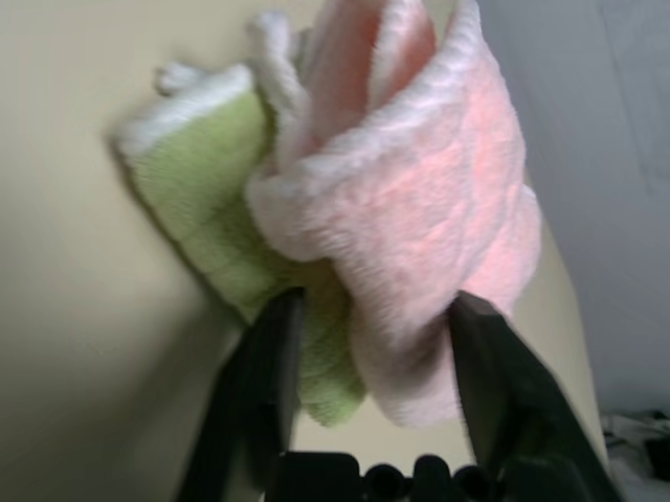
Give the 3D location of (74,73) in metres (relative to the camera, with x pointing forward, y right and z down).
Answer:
(0.126, -0.081, -0.057)

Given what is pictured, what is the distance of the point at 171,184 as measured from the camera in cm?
12.6

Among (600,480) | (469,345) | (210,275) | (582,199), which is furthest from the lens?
(582,199)

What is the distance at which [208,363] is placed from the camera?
143 mm

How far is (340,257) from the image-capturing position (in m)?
0.10

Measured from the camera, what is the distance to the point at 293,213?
9.7 centimetres

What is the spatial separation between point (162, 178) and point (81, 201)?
24 mm

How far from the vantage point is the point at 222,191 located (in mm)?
134

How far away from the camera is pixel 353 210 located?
0.11 meters

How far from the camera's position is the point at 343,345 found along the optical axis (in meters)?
0.15

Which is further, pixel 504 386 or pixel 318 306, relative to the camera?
pixel 318 306

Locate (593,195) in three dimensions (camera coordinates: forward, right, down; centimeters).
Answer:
(80.2, 50.6, -12.0)

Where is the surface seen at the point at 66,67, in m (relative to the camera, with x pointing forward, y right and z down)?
(0.125, -0.082, -0.058)

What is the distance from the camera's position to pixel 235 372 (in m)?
0.09

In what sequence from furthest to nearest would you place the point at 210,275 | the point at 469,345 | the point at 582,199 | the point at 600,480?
1. the point at 582,199
2. the point at 210,275
3. the point at 469,345
4. the point at 600,480

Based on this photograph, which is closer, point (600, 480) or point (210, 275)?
point (600, 480)

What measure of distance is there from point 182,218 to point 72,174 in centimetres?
3.3

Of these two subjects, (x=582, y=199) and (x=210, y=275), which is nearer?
(x=210, y=275)

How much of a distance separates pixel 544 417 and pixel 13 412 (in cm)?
11.6

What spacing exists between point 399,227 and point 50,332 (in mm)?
95

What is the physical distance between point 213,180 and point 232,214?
13mm

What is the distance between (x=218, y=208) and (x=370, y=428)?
0.462ft

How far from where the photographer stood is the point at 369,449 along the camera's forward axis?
20.6 centimetres
